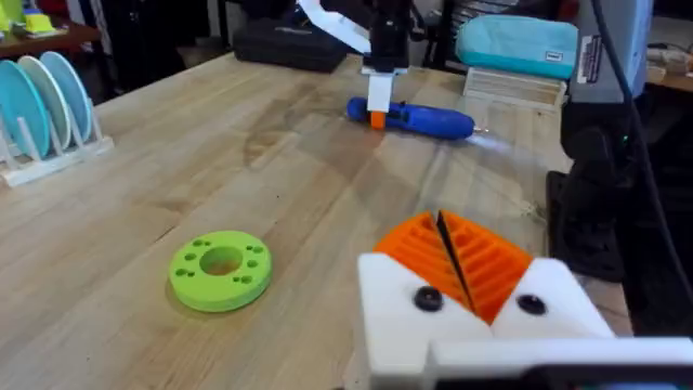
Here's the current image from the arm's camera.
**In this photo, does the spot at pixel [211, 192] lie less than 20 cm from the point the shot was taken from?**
No

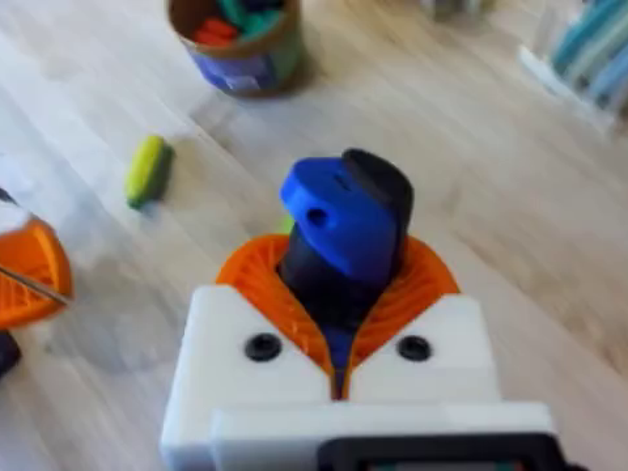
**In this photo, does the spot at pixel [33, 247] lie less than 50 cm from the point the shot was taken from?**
Yes

